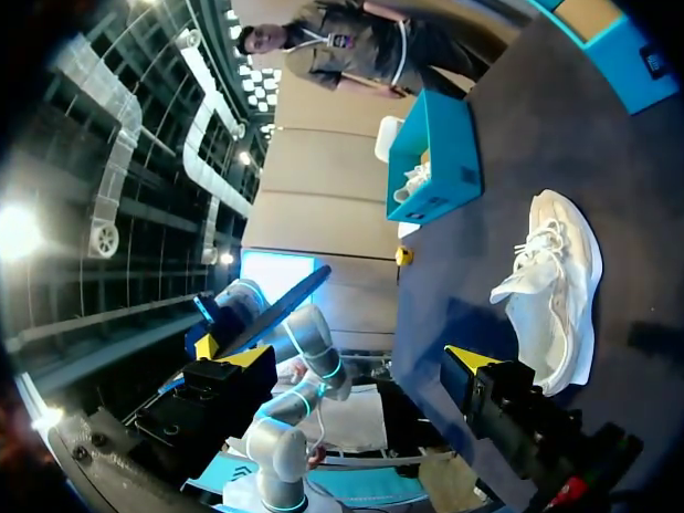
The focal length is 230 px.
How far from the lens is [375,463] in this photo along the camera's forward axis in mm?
1187

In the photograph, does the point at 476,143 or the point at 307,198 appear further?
the point at 307,198

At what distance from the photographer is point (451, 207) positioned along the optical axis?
1.901 feet

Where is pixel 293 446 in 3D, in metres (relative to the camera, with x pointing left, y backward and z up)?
(0.111, -0.358, -0.391)

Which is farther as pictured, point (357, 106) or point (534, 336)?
point (357, 106)

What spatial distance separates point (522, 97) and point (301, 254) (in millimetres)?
1885

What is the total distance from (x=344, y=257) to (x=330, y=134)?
141.2cm

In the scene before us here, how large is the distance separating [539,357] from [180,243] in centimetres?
669.0

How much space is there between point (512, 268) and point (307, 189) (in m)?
2.158

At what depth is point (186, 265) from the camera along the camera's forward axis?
5412mm

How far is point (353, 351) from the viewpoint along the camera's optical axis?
2207 millimetres

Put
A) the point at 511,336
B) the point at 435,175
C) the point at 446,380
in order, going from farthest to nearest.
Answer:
the point at 435,175 > the point at 511,336 > the point at 446,380

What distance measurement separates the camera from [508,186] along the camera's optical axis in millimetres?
366

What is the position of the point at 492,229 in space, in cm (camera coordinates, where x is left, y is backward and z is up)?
(-32.0, -42.2, 6.1)

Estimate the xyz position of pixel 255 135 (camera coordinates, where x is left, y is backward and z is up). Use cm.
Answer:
(274.6, -623.6, 378.1)

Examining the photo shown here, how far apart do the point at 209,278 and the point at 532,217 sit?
24.350ft

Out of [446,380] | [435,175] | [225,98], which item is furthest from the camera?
[225,98]

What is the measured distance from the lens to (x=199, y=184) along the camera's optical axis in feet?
15.966

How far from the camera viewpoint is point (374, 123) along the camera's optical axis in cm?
234.5

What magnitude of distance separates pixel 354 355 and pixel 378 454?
103.0 cm

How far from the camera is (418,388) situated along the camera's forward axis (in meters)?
0.677

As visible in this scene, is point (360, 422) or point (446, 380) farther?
point (360, 422)

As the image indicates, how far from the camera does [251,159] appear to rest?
6441 mm
